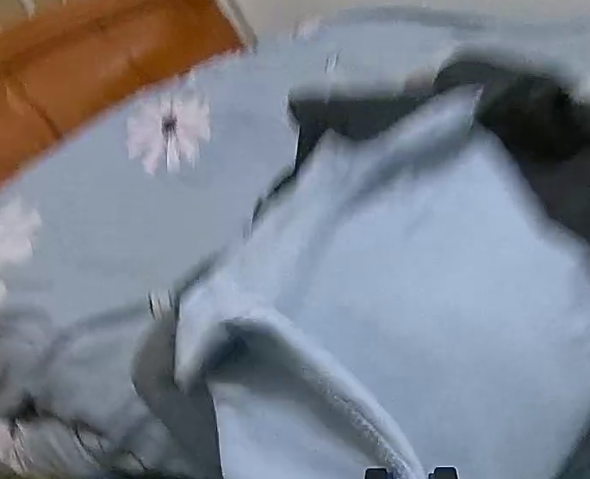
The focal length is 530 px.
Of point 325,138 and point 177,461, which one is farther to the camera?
point 325,138

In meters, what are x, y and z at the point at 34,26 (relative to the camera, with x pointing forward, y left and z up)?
(0.986, 0.579, 0.483)

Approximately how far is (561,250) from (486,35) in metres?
1.09

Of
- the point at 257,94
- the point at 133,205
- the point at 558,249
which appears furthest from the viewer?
the point at 257,94

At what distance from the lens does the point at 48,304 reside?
0.50 meters

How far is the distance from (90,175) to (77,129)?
0.36 m

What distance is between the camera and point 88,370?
1.330ft

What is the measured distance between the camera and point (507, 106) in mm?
273

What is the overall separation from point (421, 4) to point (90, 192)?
43.29 inches

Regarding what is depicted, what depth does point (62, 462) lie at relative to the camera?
16.94 inches

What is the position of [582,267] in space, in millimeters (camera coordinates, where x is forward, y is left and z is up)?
(192, -115, -8)

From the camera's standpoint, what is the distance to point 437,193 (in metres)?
0.23

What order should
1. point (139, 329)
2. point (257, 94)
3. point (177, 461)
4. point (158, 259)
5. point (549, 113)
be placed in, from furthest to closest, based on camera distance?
1. point (257, 94)
2. point (158, 259)
3. point (139, 329)
4. point (177, 461)
5. point (549, 113)

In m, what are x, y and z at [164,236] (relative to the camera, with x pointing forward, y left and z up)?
(0.603, 0.151, 0.008)

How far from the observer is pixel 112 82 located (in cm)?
107.2

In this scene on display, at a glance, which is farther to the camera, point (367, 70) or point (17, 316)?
point (367, 70)

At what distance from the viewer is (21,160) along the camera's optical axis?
86.3cm

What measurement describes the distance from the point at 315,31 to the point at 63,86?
0.56m

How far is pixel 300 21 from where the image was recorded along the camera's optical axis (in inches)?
61.11

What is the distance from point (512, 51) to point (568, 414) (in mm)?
954

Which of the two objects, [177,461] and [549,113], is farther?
[177,461]

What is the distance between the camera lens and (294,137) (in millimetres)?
760

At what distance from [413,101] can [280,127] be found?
39.8 cm
